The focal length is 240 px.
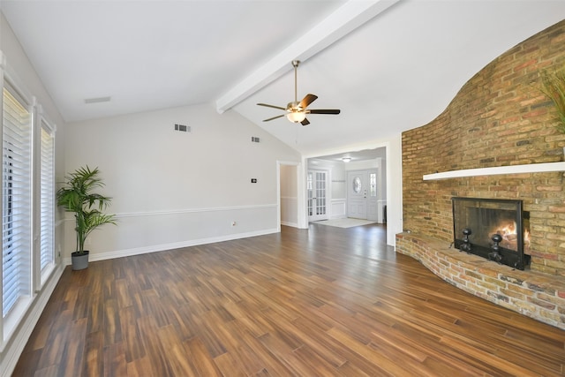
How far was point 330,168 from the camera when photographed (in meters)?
9.63

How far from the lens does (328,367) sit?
175 cm

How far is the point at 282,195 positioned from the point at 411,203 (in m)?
4.51

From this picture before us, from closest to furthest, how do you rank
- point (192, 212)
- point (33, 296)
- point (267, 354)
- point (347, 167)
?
point (267, 354) → point (33, 296) → point (192, 212) → point (347, 167)

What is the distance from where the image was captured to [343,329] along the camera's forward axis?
2.20 meters

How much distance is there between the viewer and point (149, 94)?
3938mm

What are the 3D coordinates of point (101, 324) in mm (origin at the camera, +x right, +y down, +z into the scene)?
(-1766, 1330, 2365)

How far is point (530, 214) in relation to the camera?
2631 millimetres

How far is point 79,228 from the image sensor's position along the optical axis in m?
4.06

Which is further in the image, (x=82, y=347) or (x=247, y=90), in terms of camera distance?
(x=247, y=90)

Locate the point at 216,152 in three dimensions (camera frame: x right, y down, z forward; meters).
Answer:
(-1.61, -0.88, 5.91)

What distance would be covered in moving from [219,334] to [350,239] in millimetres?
4347

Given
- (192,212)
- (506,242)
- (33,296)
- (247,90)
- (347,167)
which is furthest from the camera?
(347,167)

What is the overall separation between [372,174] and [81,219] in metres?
8.59

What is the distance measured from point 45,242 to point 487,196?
5819mm

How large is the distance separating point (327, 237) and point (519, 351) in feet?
14.2

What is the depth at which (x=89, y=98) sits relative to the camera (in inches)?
136

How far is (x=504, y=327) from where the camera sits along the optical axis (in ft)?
7.20

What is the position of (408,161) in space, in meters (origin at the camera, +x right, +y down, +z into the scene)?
(2.51, -0.55, 4.83)

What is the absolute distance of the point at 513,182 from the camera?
9.16 feet

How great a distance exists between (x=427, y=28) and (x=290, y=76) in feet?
6.81

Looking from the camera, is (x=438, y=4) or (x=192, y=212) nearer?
(x=438, y=4)

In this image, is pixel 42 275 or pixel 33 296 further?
pixel 42 275
